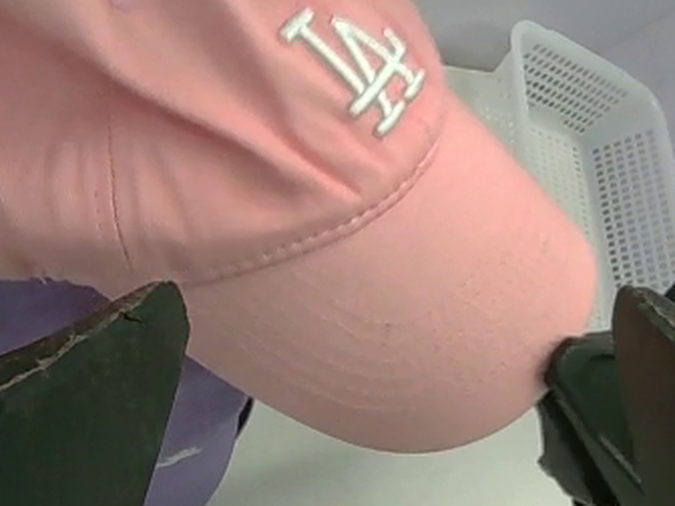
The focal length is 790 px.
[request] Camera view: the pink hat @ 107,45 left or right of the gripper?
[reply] Left
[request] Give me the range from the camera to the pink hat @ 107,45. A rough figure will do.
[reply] 188mm
